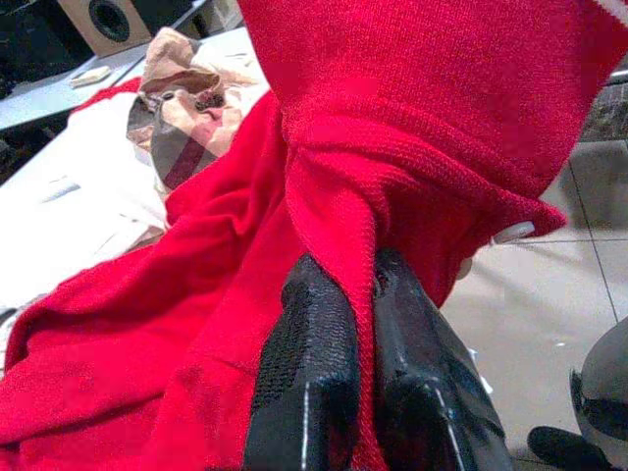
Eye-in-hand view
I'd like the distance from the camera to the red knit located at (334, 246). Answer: The depth is 7.5cm.
